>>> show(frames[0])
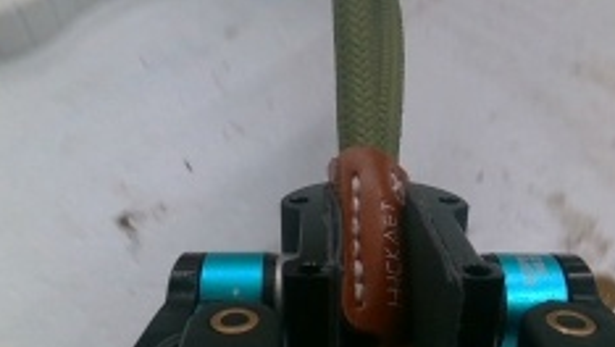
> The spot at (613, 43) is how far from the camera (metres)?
0.198 metres.
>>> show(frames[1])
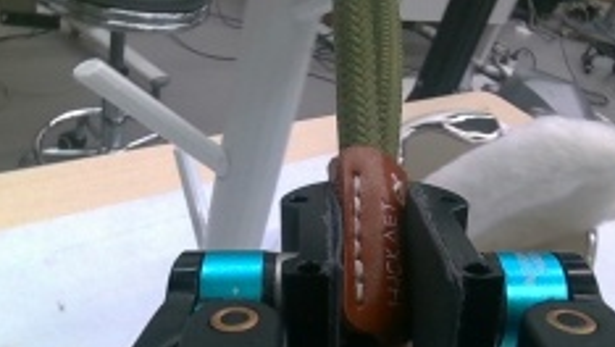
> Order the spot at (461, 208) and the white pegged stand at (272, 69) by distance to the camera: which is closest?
The spot at (461, 208).
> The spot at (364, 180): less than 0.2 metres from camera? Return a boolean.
True
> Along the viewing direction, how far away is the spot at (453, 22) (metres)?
1.411 metres.
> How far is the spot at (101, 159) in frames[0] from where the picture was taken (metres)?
0.156 metres.
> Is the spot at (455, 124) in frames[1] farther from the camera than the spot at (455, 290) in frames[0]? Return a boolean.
True
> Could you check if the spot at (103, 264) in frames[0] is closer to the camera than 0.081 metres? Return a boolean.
False
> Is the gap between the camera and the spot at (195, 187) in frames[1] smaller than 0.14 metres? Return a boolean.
False
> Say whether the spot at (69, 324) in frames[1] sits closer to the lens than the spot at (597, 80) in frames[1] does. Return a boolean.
True
